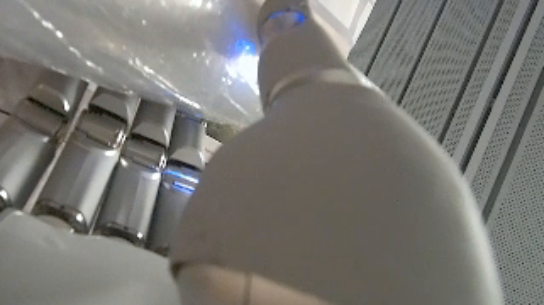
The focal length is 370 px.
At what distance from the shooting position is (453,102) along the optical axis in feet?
5.106

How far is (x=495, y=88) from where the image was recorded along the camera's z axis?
1.496 meters

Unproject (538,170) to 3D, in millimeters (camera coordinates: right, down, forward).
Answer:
(724, 45, 1327)

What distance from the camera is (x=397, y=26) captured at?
1.862m

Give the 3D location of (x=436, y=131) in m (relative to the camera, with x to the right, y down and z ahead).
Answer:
(0.546, -0.072, 1.537)

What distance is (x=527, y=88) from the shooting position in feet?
4.735

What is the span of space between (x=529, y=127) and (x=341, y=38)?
805 millimetres

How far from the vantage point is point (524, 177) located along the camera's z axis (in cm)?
133.4

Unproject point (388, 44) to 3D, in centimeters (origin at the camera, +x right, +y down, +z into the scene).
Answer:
(47.6, -43.8, 183.9)

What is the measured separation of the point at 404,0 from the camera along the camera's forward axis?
190.8 centimetres

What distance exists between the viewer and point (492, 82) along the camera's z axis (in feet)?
4.963

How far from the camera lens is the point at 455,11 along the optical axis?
1.728 m

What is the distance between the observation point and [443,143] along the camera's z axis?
150.5 cm
